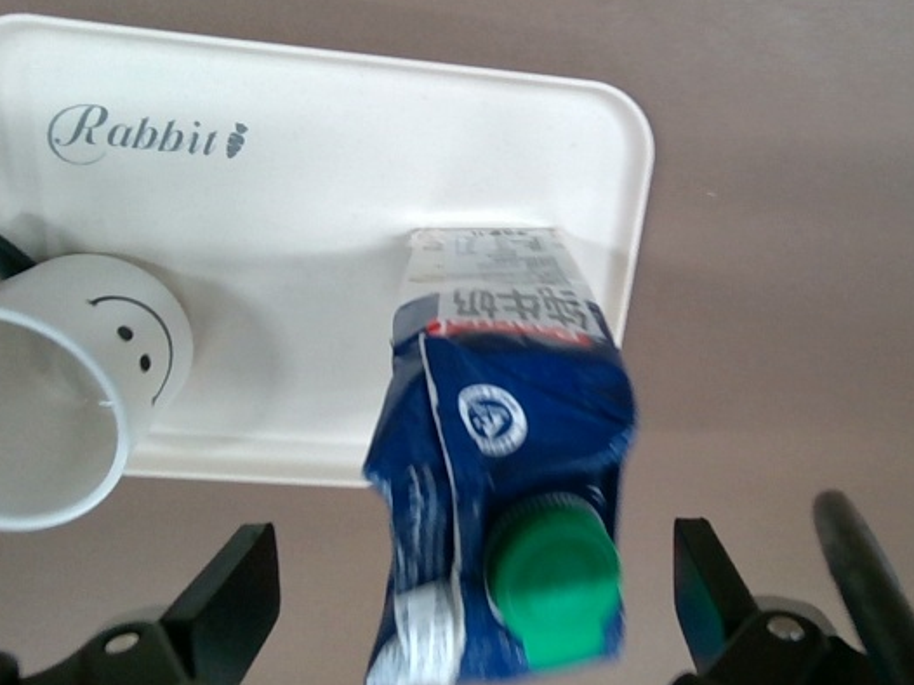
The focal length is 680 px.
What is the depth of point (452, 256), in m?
0.29
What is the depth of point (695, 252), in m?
0.35
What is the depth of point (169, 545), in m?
0.37
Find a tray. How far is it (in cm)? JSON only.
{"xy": [263, 174], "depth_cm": 31.4}
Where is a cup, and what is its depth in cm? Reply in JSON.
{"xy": [73, 345], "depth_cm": 24.5}
